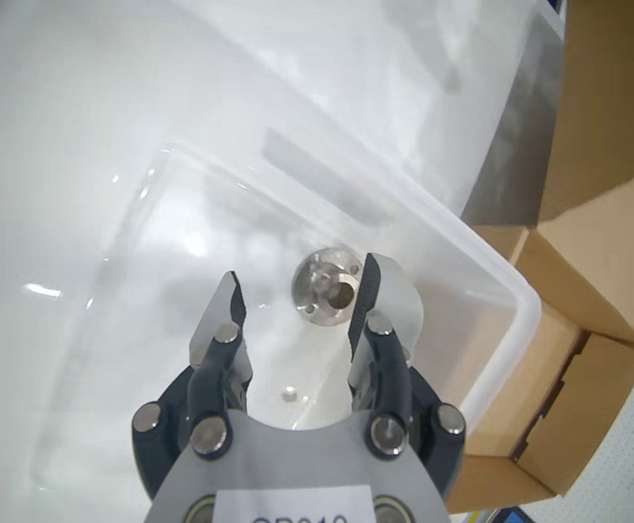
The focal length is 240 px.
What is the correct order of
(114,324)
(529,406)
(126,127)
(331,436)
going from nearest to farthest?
1. (331,436)
2. (126,127)
3. (114,324)
4. (529,406)

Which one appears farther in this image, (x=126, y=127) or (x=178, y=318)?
(x=178, y=318)

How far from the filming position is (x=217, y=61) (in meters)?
0.14

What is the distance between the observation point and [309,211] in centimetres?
16.9

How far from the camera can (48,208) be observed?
13.0 cm

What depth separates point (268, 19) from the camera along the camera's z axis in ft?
0.45

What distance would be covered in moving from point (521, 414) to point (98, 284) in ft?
1.58

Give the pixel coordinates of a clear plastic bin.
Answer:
(515,292)

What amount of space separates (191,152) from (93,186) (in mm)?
60

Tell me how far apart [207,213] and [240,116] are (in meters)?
0.07

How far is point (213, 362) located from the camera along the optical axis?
7.4cm

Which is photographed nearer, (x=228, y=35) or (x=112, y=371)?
(x=228, y=35)

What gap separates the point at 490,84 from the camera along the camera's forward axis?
0.19m

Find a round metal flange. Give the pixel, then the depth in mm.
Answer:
(324, 292), 183 mm

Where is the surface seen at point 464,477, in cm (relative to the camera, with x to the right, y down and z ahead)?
(16.2, 22.3, 22.7)

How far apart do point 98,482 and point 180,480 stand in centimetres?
22.2

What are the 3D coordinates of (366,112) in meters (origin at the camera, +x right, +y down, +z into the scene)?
(0.042, -0.107, 0.165)

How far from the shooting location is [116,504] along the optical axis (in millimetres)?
175

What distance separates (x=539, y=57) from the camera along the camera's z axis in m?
0.19
